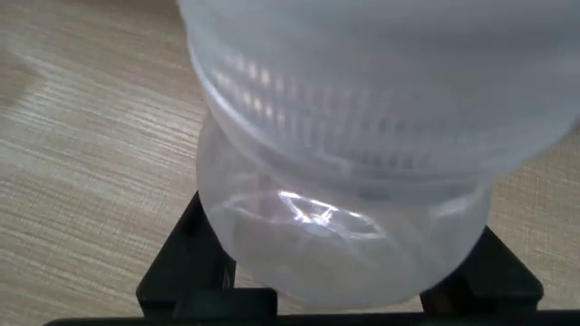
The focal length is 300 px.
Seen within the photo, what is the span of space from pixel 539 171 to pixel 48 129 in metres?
0.38

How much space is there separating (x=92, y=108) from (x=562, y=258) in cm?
36.5

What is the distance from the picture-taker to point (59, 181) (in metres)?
0.21

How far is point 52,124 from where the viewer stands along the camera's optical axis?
23.0 cm

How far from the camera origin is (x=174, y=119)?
232 millimetres

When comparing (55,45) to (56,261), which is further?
(55,45)

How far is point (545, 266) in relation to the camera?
0.20m

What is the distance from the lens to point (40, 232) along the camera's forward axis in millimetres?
203

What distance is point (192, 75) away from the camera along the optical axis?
0.807 ft

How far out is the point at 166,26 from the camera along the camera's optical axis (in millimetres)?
264

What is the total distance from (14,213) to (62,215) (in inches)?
1.33

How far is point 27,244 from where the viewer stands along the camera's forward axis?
200mm

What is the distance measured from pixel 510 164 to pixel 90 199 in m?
0.31

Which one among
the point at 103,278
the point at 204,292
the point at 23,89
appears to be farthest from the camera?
the point at 23,89

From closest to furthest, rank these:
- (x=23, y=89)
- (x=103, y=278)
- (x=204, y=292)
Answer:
1. (x=204, y=292)
2. (x=103, y=278)
3. (x=23, y=89)

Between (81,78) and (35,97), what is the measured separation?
3.7 centimetres

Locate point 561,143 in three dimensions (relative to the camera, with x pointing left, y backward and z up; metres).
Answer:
(-0.214, -0.232, 0.014)

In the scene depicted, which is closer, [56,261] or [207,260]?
[207,260]

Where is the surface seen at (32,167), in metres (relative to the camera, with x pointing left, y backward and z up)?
(0.190, -0.218, -0.004)

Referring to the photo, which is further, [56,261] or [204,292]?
[56,261]

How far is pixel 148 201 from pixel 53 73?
144mm

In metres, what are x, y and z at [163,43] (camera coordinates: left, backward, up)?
(0.109, -0.257, 0.103)

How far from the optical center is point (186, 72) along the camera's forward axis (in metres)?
0.25
